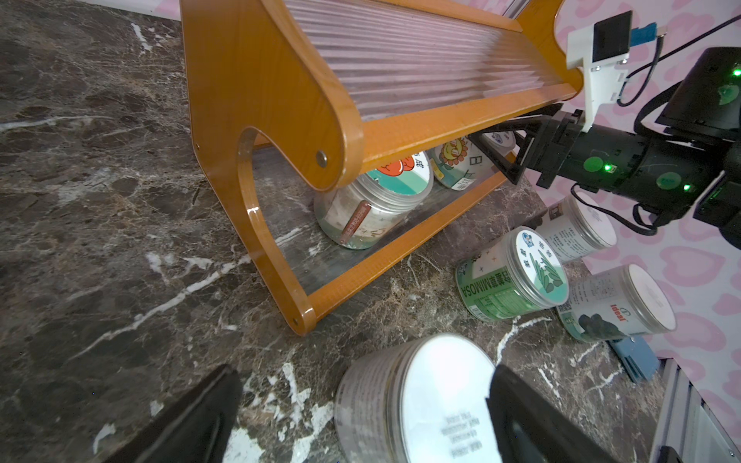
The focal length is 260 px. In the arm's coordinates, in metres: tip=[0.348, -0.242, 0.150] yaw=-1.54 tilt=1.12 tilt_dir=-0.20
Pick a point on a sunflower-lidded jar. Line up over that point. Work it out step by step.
Sunflower-lidded jar: at (454, 162)
Going straight down, the gripper lands at: (286, 399)
Gap right in the image ≈ 0.173 m
Gap up in the image ≈ 0.259 m
Image right, in the arm's axes = (cos(yaw), sin(yaw)) = (cos(-1.54), sin(-1.54)) = (0.031, -1.000)
Image up, in the arm's axes = (-sin(yaw), cos(yaw)) = (1.000, 0.031)
Move = gap right × image right + gap up × image up = 0.173 × (0.031, -1.000) + 0.259 × (1.000, 0.031) = (0.264, -0.165) m
Target = tip + move = (0.348, -0.242) + (0.264, -0.165) = (0.612, -0.407) m
Distance to move = √(0.264² + (-0.165)²) = 0.311 m
Already lined up (within 0.02 m)? 0.311 ≥ 0.02, so no
